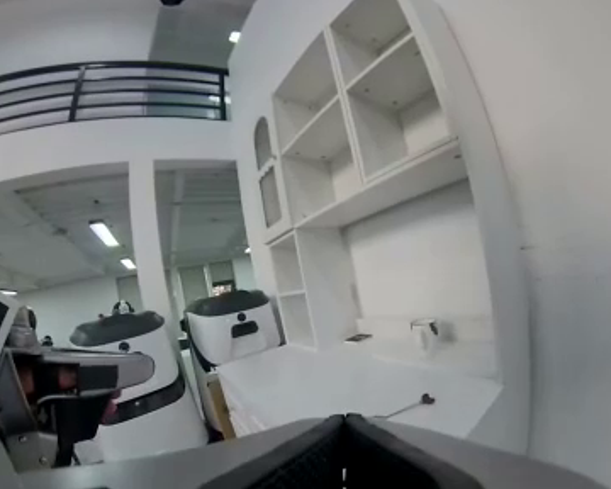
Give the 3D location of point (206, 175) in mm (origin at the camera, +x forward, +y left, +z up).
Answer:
(2697, 1045, 732)

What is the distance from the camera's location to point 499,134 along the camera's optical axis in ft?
1.798

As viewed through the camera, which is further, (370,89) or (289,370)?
(289,370)

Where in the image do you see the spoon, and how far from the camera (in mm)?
[404, 406], 411 mm

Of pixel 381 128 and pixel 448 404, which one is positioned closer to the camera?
pixel 448 404

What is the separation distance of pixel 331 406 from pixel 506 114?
2.791ft

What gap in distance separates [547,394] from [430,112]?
36.08 inches

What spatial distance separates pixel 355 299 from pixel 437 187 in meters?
0.591

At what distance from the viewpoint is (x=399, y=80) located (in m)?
0.678

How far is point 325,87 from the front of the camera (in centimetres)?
109.2

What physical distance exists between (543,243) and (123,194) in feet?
10.892

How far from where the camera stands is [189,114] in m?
2.493

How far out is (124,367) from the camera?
0.592 ft

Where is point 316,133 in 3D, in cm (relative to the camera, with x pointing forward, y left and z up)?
(94.3, -3.3, 41.4)

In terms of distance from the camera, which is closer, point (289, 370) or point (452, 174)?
point (452, 174)

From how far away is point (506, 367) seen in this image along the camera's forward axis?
37.8 centimetres

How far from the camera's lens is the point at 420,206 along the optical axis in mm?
814

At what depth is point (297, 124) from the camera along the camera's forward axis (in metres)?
1.140
